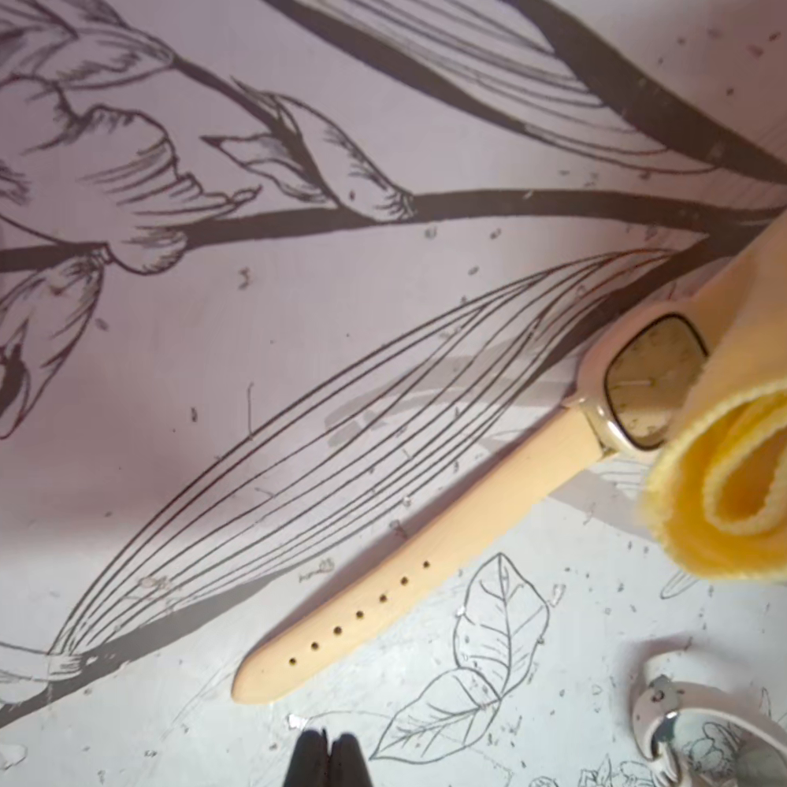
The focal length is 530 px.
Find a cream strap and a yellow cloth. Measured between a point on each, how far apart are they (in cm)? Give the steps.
Cream strap: pixel (562, 447), depth ≈ 13.9 cm
Yellow cloth: pixel (777, 467), depth ≈ 9.5 cm
Difference in the image plane ≈ 2.0 cm
Depth difference = 13.9 − 9.5 = 4.4 cm
Total distance = √(difference in the image plane² + depth difference²) = √(2.0² + 4.4²) = 4.8 cm
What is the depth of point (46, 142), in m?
0.105
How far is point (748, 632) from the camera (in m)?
0.168
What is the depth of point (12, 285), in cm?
11.0
